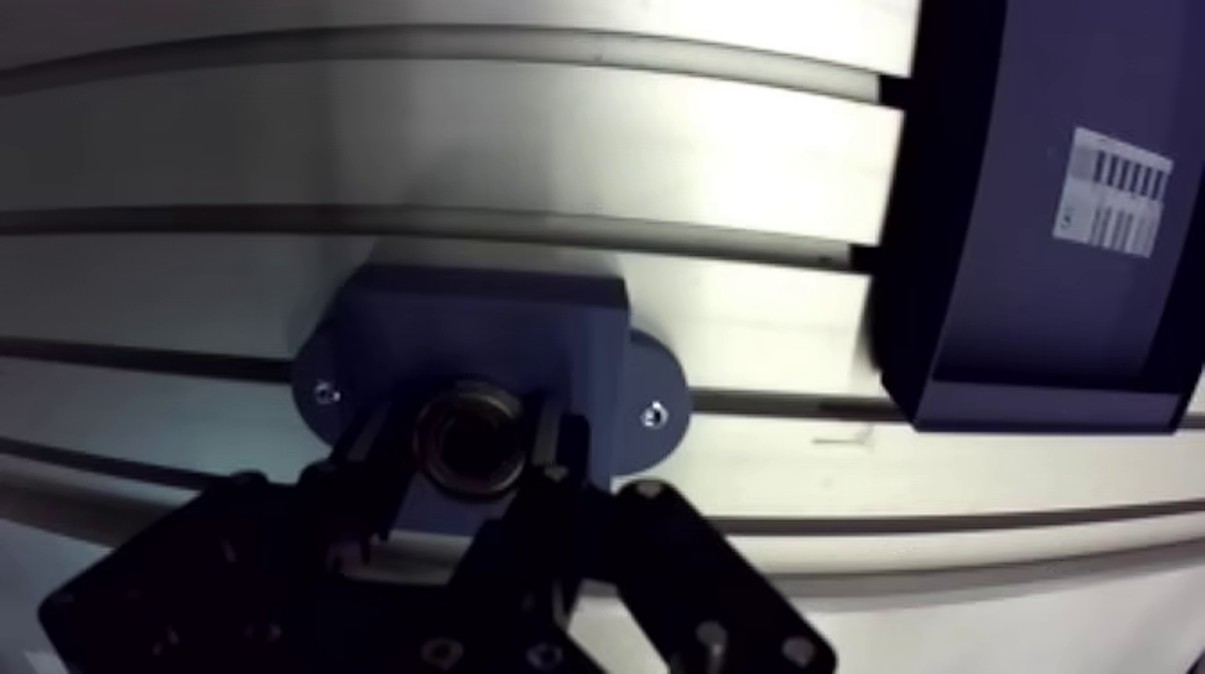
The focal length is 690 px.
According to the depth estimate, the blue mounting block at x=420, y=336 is 17.1 centimeters from the camera.
